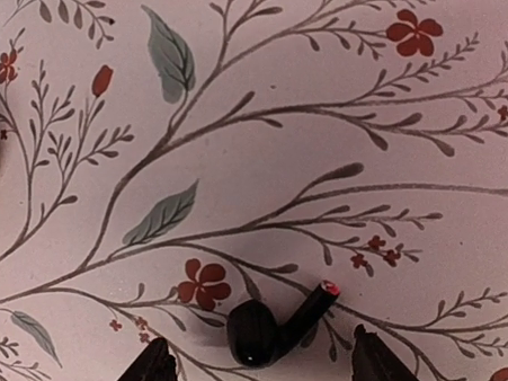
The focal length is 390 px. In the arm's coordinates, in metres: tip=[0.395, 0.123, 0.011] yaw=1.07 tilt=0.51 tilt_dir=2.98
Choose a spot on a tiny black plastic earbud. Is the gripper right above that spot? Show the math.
Tiny black plastic earbud: pixel (259, 340)
Going straight down, the gripper lands at: (264, 354)
Gap right in the image ~ 0.000 m
Gap up in the image ~ 0.006 m
Image right, in the arm's axes = (cos(yaw), sin(yaw)) = (cos(1.07), sin(1.07)) = (0.480, 0.877)
Image up, in the arm's axes = (-sin(yaw), cos(yaw)) = (-0.877, 0.480)
Move = gap right * image right + gap up * image up = 0.000 * (0.480, 0.877) + 0.006 * (-0.877, 0.480) = (-0.005, 0.003) m
Goal = tip + move = (0.395, 0.123) + (-0.005, 0.003) = (0.390, 0.126) m
Distance to move = sqrt((-0.005)**2 + 0.003**2) = 0.006 m
Lined up (within 0.02 m)? 0.006 < 0.02, so yes
